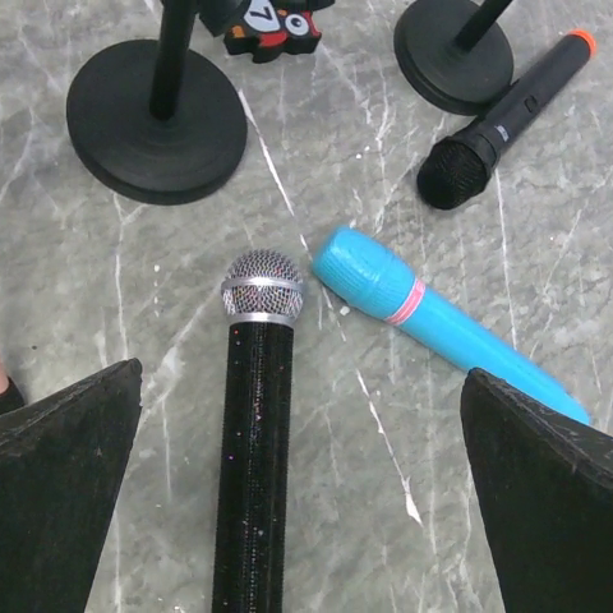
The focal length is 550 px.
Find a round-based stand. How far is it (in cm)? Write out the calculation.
Pixel: (162, 162)
Edges: (67, 121), (245, 121)
Size in the image = 245 − 67 = 178 px
Actual size ≈ 11.2 cm
Depth = focal length × actual size / size in the image = 550 × 11.2 / 178 = 34.6 cm
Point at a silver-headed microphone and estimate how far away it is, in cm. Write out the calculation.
Pixel: (264, 281)
Edges: (222, 430), (288, 432)
Size in the image = √((288 − 222)² + (432 − 430)²) = 66 px
Actual size ≈ 3.8 cm
Depth = focal length × actual size / size in the image = 550 × 3.8 / 66 = 31.7 cm
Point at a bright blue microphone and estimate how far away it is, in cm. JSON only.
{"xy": [358, 267], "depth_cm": 34.7}
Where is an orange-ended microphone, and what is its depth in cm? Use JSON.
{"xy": [464, 156], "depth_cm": 38.9}
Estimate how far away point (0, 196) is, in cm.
32.8
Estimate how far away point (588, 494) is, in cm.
7.8
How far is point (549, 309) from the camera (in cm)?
44.3
